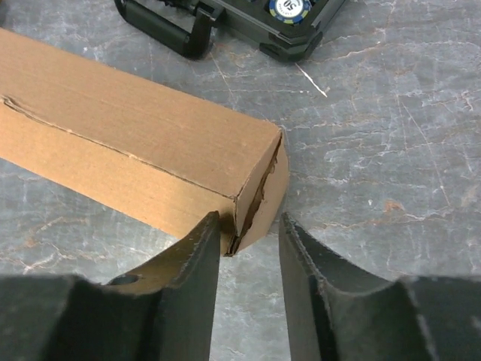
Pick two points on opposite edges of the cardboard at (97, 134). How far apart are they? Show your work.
Physical size: about 7.0 cm
Edge pixels: (78, 191), (120, 72)
Size in pixels = sqrt((120 - 78)^2 + (191 - 72)^2) = 126 px
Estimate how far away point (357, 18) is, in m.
0.367
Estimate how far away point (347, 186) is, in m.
0.332
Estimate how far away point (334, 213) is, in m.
0.328
